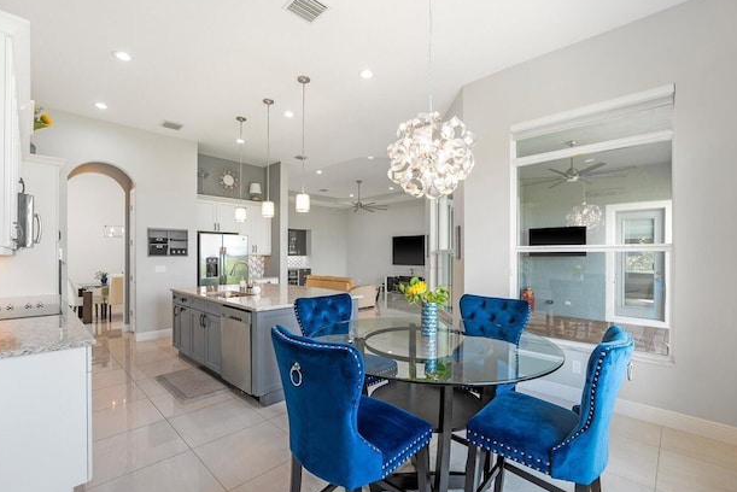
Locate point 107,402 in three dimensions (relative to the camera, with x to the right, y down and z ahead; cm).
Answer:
(-233, 140, 308)

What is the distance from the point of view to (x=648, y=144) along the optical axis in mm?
2889

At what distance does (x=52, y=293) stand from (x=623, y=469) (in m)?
4.47

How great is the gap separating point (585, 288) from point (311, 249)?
9074mm

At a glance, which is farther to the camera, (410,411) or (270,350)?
(270,350)

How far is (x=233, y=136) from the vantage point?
5.44 m

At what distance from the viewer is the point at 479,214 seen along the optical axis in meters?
3.71

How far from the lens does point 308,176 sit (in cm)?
816

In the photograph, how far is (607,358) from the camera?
1.36 m

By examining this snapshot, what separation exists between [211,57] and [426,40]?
2025 mm

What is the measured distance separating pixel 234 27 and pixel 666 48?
345 cm

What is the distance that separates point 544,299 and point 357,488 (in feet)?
9.25

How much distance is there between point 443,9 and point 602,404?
9.09ft

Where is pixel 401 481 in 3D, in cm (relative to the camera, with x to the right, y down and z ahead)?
(18, 133, 195)

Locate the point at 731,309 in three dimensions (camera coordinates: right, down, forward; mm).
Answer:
(2571, 448, 2438)

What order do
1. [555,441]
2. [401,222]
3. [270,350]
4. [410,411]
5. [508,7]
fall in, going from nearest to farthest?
[555,441] → [410,411] → [508,7] → [270,350] → [401,222]

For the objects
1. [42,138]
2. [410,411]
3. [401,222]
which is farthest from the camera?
[401,222]

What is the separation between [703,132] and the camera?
2.54 metres

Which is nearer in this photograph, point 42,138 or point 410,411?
point 410,411

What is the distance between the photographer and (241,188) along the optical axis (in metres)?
6.72

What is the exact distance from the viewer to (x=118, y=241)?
8.16 m

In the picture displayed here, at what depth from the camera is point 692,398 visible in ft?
8.48

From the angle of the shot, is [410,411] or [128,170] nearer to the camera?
[410,411]
